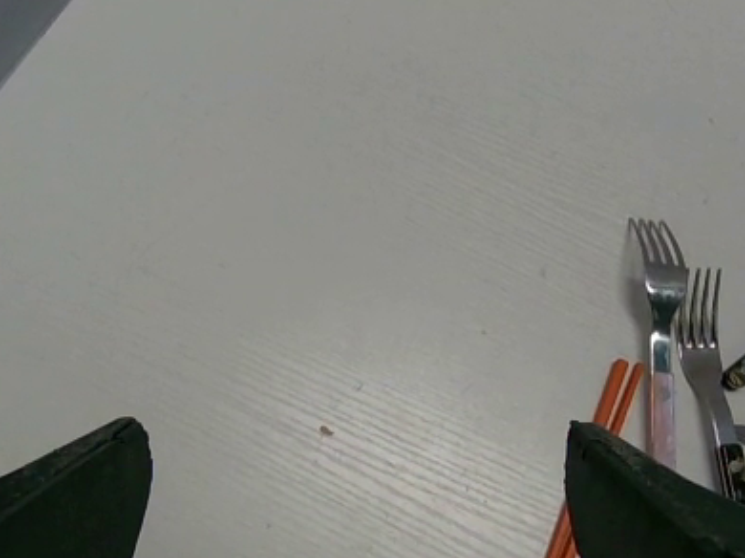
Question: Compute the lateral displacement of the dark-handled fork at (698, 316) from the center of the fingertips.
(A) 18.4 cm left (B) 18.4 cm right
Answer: B

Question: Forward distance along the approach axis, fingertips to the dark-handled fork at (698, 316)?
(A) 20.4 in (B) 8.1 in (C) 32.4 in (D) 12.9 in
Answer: B

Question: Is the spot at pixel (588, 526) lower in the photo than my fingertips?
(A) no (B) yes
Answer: B

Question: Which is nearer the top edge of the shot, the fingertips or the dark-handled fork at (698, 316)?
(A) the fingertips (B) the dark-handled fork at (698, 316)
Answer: B

